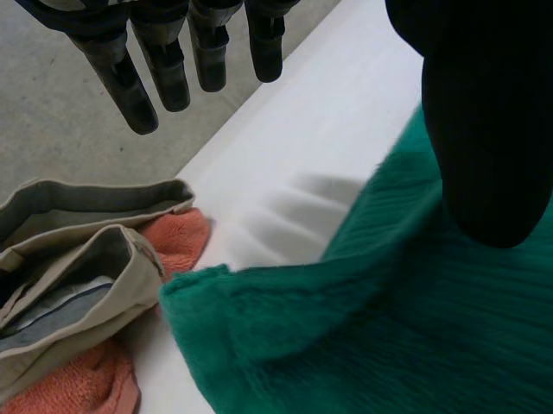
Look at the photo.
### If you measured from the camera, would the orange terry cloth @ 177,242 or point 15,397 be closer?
point 15,397

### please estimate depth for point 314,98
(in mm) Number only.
365

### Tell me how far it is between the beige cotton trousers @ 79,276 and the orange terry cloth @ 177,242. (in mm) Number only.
75

